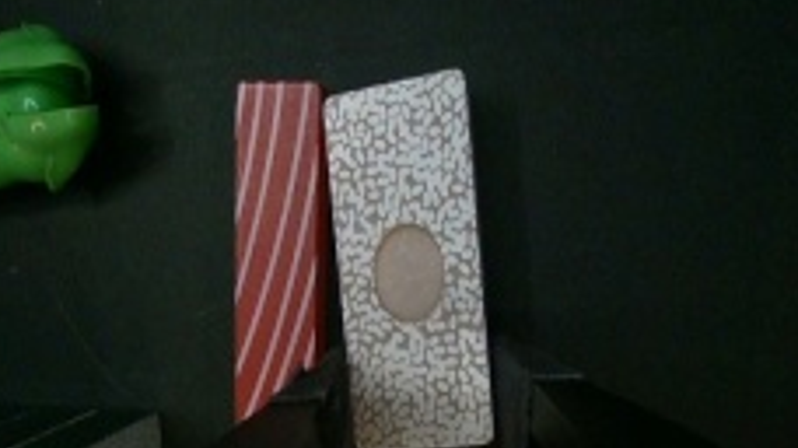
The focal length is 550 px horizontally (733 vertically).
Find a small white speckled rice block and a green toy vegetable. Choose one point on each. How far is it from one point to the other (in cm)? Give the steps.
Small white speckled rice block: at (407, 264), depth ≈ 13.9 cm
Green toy vegetable: at (15, 117), depth ≈ 14.6 cm
Offset in the image plane ≈ 10.9 cm
Depth offset = 14.6 − 13.9 = 0.7 cm
Distance = √(offset in the image plane² + depth offset²) = √(10.9² + 0.7²) = 10.9 cm
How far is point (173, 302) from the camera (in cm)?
17.6
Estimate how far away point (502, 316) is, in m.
0.16
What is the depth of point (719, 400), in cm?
15.2
